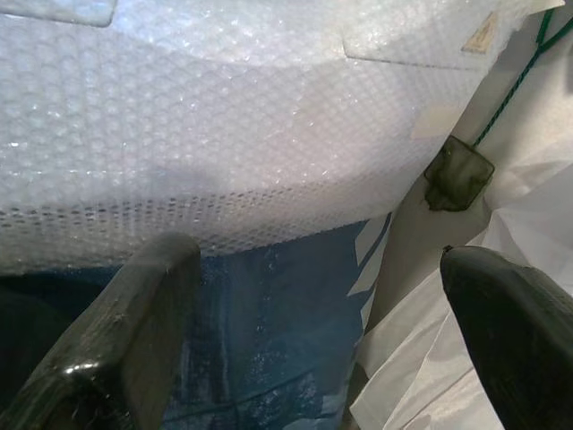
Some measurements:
[request] How far away from the viewer does the point at [388, 391] sit? A rough figure will do.
[reply] About 57 centimetres.
[request] So how far away from us is the point at [282, 338] in this picture? A rough figure will do.
[reply] About 43 centimetres.
[request] Okay, how far behind the point at [191, 63] does the point at [513, 150] sit? A rough figure will do.
[reply] About 27 centimetres.
[request] need distance the point at [330, 147] to the point at [388, 391]
A rough figure will do.
[reply] About 45 centimetres.
[request] how far away is the point at [451, 26] from the camera in this shot
A rough figure will do.
[reply] About 28 centimetres.
